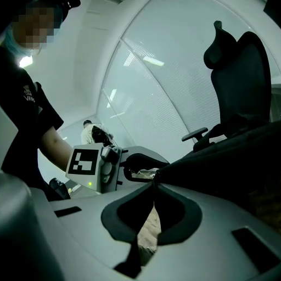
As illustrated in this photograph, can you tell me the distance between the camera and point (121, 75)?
3.906 feet

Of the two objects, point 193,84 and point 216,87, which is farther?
point 193,84

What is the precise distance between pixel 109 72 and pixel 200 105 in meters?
1.70

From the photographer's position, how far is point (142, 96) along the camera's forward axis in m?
1.12

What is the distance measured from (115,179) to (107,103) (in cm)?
206.8

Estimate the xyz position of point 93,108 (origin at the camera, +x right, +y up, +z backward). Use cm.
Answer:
(-144.0, 95.6, -231.7)

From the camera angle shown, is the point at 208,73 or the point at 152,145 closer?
the point at 208,73

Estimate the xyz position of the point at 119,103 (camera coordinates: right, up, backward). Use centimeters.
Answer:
(-41.0, 71.1, -153.3)

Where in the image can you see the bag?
[234,153]

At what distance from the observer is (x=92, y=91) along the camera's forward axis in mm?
1854

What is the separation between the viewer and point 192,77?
599mm

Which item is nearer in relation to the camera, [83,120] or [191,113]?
[191,113]

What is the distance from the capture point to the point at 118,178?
16.8 centimetres

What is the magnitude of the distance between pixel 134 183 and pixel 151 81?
1.15 metres

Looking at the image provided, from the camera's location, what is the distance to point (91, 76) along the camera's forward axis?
1.48m

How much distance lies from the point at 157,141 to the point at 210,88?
40.41 inches

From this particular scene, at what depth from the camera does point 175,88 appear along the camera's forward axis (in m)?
0.78

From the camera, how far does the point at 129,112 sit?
146.6 cm
